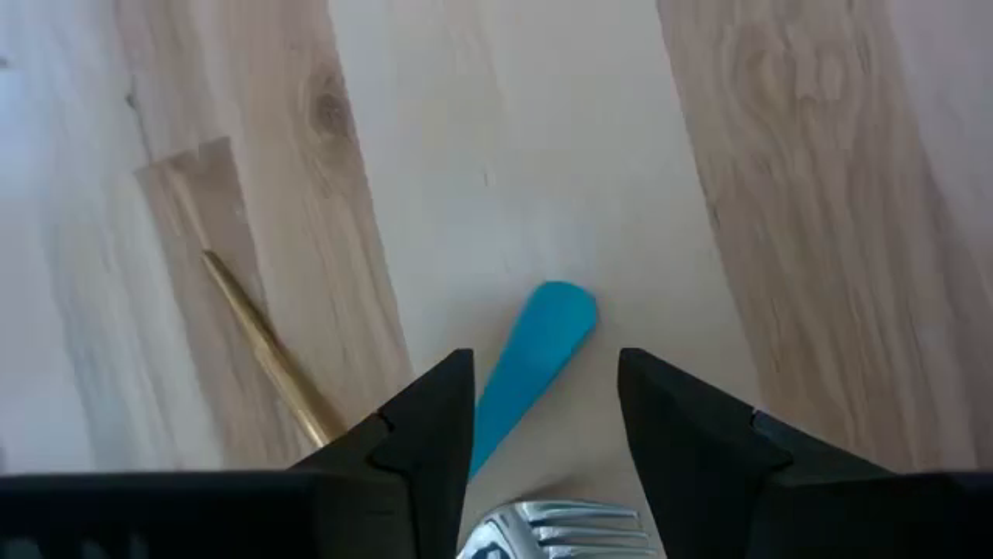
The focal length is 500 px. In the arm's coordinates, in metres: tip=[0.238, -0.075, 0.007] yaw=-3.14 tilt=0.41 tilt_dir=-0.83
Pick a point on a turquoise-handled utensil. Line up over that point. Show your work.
Turquoise-handled utensil: pixel (528, 362)
Where the gripper would land: (558, 360)
Error right in the picture ≈ -0.007 m
Error up in the picture ≈ 0.000 m
Picture right, in the arm's axes = (cos(yaw), sin(yaw)) = (cos(-3.14), sin(-3.14)) = (-1.000, -0.002)
Picture up, in the arm's axes = (-sin(yaw), cos(yaw)) = (0.002, -1.000)
Move = error right · picture right + error up · picture up = -0.007 · (-1.000, -0.002) + 0.000 · (0.002, -1.000) = (0.007, 0.000) m
New position = tip + move = (0.238, -0.075) + (0.007, 0.000) = (0.245, -0.075) m
Distance to move = √(0.007² + 0.000²) = 0.007 m
Lined up before moving (within 0.02 m)? 0.007 < 0.02, so yes
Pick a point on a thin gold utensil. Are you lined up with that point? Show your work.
Thin gold utensil: pixel (267, 353)
Where the gripper would land: (558, 360)
Error right in the picture ≈ -0.091 m
Error up in the picture ≈ -0.004 m
Picture right, in the arm's axes = (cos(yaw), sin(yaw)) = (cos(-3.14), sin(-3.14)) = (-1.000, -0.002)
Picture up, in the arm's axes = (-sin(yaw), cos(yaw)) = (0.002, -1.000)
Move = error right · picture right + error up · picture up = -0.091 · (-1.000, -0.002) + (-0.004) · (0.002, -1.000) = (0.091, 0.004) m
New position = tip + move = (0.238, -0.075) + (0.091, 0.004) = (0.329, -0.071) m
Distance to move = √(0.091² + 0.004²) = 0.091 m
Lined up (within 0.02 m)? 0.091 ≥ 0.02, so no
